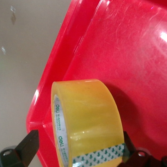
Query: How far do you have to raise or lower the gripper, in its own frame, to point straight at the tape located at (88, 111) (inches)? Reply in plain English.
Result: Looking through the wrist camera, the vertical separation between the gripper's forward line and the tape located at (88, 111) is 1.6 in up.
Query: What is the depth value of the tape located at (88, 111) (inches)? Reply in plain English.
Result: From the lens, the tape located at (88, 111) is about 4.8 in away.
